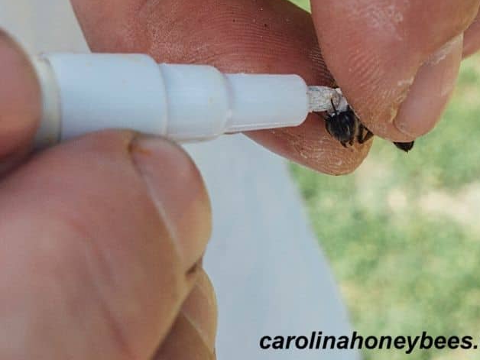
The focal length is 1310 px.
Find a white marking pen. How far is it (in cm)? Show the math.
Pixel: (166, 98)
Edge pixels: (42, 94), (335, 103)
Size in pixels = sqrt((335 - 42)**2 + (103 - 94)**2) = 293 px
Actual size ~ 3.6 cm
Distance = focal length * actual size / size in pixels = 1310 * 3.6 / 293 = 16.1 cm
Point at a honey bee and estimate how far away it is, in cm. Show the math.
Pixel: (351, 126)
Edge pixels: (326, 114), (408, 151)
Size in pixels = sqrt((408 - 326)**2 + (151 - 114)**2) = 90 px
Actual size ~ 1.5 cm
Distance = focal length * actual size / size in pixels = 1310 * 1.5 / 90 = 21.8 cm
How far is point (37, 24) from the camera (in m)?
0.254
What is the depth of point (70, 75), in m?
0.155
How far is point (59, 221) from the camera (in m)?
0.146
